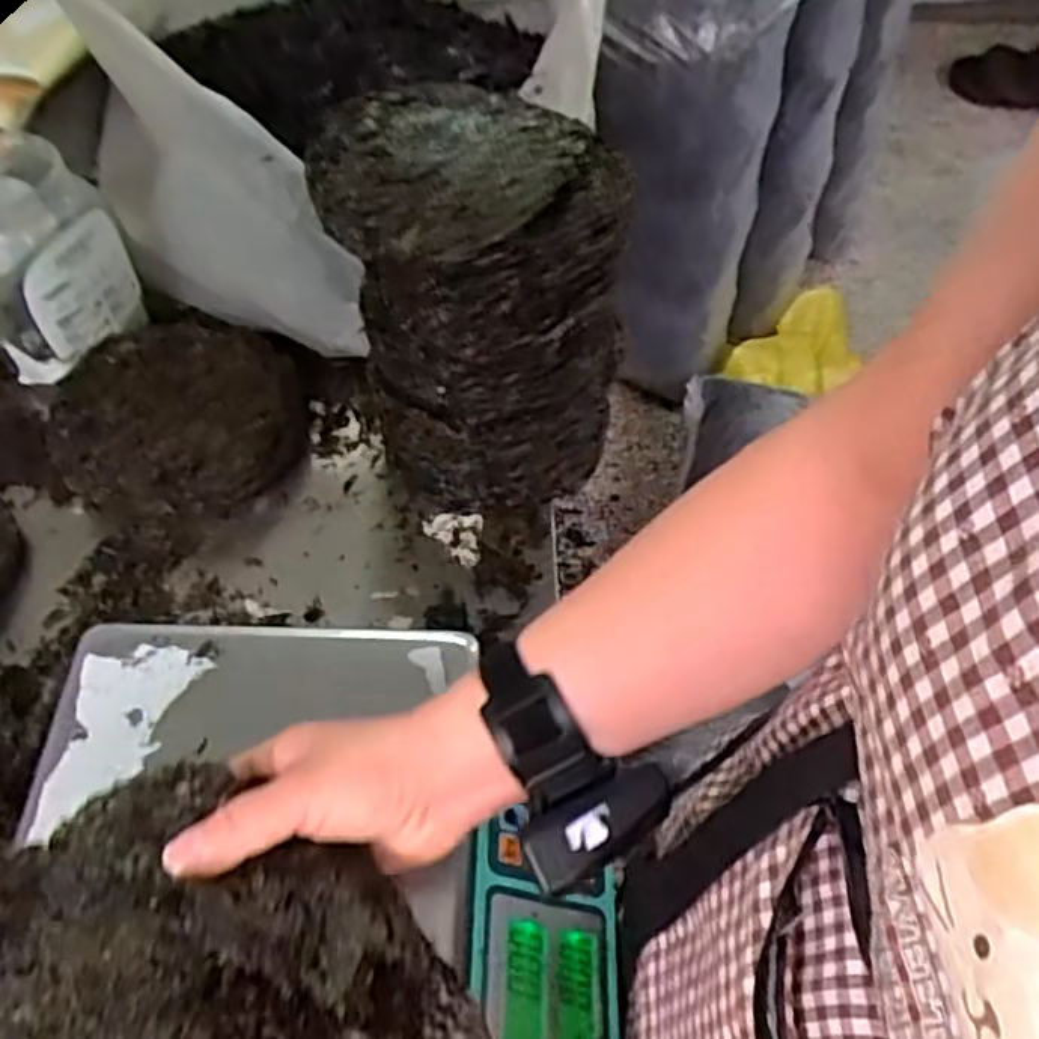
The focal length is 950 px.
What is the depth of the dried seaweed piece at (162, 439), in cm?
87.5
